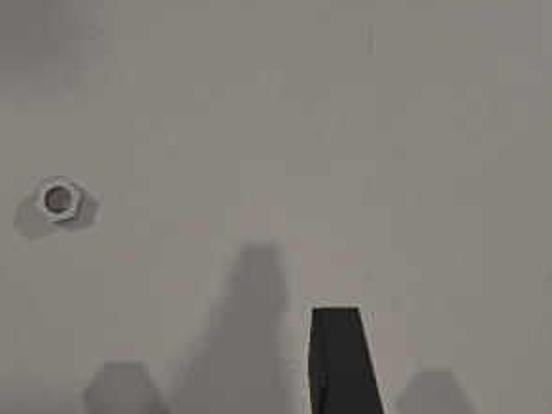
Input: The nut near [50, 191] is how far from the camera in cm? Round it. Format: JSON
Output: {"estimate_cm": 21}
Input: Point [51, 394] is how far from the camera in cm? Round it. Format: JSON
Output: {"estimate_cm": 21}
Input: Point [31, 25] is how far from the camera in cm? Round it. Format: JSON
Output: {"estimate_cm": 22}
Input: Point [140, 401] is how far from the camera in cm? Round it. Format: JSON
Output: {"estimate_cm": 21}
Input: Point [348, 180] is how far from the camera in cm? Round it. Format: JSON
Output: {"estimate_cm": 23}
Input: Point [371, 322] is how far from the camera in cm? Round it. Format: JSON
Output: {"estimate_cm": 22}
